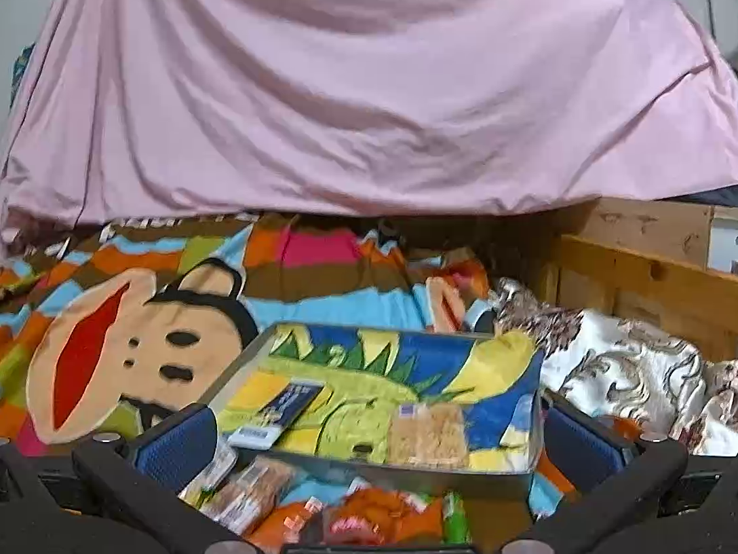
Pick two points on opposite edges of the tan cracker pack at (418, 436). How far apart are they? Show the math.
True size ≈ 7.7 cm
Opposite edges: (386, 436), (466, 436)
Apparent size = 466 - 386 = 80 px
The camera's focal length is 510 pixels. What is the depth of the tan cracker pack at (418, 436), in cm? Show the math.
Depth = focal length × true size / apparent size = 510 × 7.7 / 80 = 49.1 cm
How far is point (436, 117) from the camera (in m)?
0.791
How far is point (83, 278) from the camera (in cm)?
66.6
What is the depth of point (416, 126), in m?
0.798
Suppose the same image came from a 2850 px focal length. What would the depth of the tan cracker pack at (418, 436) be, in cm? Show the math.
Depth = focal length × true size / apparent size = 2850 × 7.7 / 80 = 274.3 cm
